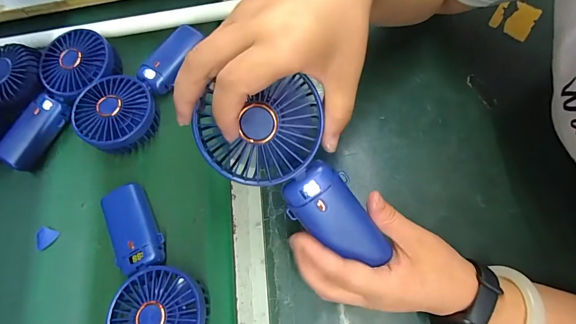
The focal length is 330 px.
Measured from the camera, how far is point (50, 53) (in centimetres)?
40.0

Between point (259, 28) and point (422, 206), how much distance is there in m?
0.25

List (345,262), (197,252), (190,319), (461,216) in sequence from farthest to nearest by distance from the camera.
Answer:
1. (197,252)
2. (461,216)
3. (190,319)
4. (345,262)

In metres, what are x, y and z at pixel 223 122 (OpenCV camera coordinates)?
(-0.037, -0.023, 0.193)

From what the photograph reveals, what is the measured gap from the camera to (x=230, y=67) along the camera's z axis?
18.1 cm

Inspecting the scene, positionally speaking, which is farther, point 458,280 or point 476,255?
point 476,255

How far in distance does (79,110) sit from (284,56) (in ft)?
0.97

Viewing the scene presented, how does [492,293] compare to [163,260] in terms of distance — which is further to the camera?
[163,260]

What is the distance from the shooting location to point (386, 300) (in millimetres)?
240

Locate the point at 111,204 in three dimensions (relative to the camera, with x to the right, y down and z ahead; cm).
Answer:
(-18.7, 4.5, 35.5)

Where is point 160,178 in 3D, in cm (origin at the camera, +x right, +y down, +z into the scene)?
(-14.6, 1.9, 38.2)

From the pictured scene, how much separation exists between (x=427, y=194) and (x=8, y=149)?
1.539ft

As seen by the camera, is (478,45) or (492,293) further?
(478,45)

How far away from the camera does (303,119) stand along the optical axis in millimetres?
222

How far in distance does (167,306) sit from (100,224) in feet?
0.46

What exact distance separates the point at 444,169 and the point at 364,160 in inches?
3.20

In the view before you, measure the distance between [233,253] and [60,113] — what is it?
267 mm

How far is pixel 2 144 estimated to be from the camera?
0.39 m

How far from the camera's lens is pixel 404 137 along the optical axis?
0.36m

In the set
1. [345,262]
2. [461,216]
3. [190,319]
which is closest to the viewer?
[345,262]

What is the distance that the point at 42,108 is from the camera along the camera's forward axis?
394 millimetres

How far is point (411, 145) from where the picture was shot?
359 millimetres

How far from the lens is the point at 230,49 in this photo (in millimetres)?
191
